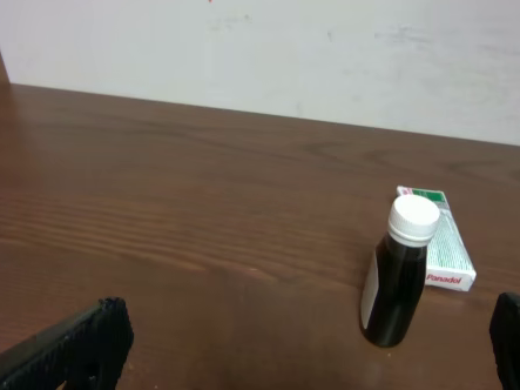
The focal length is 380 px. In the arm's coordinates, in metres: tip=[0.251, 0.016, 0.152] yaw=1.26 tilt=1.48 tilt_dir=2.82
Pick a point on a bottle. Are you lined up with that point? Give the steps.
Bottle: pixel (394, 284)
Spot straight below the gripper: below the picture
Offset right in the picture ≈ 0.073 m
Offset up in the picture ≈ 0.114 m
Picture right, in the arm's axes = (cos(yaw), sin(yaw)) = (cos(1.26), sin(1.26)) = (0.306, 0.952)
Picture up, in the arm's axes = (-sin(yaw), cos(yaw)) = (-0.952, 0.306)
Move = offset right × picture right + offset up × picture up = 0.073 × (0.306, 0.952) + 0.114 × (-0.952, 0.306) = (-0.086, 0.104) m
Target = tip + move = (0.251, 0.016) + (-0.086, 0.104) = (0.165, 0.120) m
Distance to move = √((-0.086)² + 0.104²) = 0.135 m
Lined up (within 0.02 m)? 0.135 ≥ 0.02, so no
